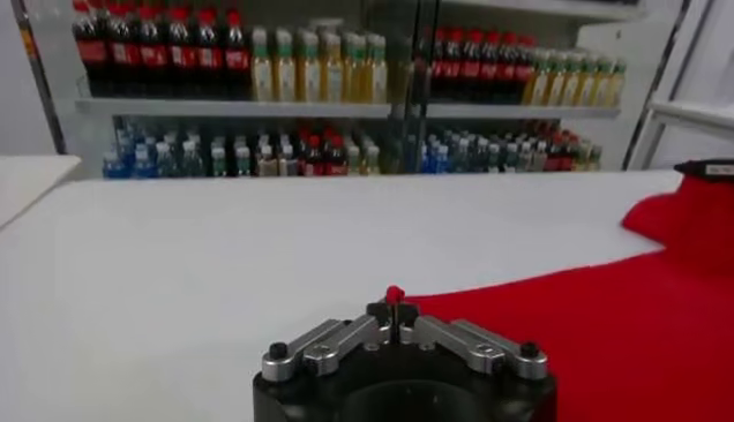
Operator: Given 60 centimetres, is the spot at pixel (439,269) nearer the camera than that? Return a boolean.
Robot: True
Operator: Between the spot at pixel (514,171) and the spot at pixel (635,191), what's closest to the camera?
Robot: The spot at pixel (635,191)
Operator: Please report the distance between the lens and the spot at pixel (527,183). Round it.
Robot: 49 centimetres
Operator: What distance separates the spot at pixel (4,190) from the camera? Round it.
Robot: 36 centimetres
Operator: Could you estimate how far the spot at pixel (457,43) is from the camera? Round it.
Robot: 127 centimetres
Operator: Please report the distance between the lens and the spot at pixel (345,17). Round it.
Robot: 142 centimetres
